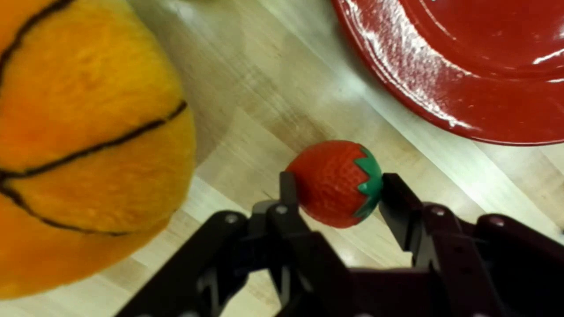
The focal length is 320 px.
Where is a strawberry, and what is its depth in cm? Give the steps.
Location: (326, 185)
Opposite edges: (321, 142), (356, 224)
Size in pixels = √((356 − 321)² + (224 − 142)²) = 89 px
Physical size ≈ 4.4 cm
Distance = focal length × physical size ÷ size in pixels = 320 × 4.4 ÷ 89 = 15.8 cm
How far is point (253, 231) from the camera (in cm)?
11.7
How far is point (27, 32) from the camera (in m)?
0.10
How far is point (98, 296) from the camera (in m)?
0.24
